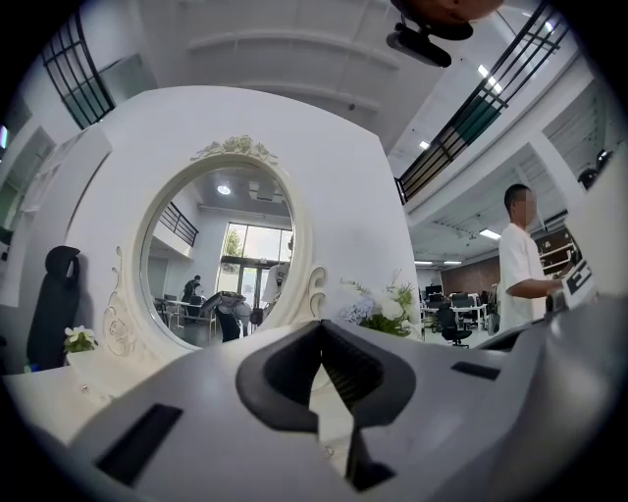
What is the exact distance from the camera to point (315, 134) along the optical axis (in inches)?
22.64

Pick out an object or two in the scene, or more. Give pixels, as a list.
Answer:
- mirror [220,254]
- white shirt [520,260]

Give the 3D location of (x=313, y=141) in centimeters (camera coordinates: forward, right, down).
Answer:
(55.3, -1.8, -45.8)

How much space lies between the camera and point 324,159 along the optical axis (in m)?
0.536

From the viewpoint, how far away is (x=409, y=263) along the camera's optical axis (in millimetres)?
503

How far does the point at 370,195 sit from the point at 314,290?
1.421 feet

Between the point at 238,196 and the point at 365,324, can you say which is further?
the point at 238,196

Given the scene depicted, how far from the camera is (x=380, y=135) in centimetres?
324.8

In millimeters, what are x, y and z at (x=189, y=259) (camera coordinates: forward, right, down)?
(346, -367, 32)

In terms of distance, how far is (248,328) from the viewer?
303 mm

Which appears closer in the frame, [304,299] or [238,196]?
[304,299]

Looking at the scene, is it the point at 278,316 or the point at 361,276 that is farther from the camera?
the point at 361,276

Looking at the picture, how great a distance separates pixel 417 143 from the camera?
10.535ft

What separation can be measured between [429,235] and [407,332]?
12.297ft

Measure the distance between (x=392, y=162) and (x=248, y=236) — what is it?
16.559 ft

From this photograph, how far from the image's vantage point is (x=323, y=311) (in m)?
0.349

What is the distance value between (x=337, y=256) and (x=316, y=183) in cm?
26.1

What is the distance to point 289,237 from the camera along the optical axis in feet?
1.339
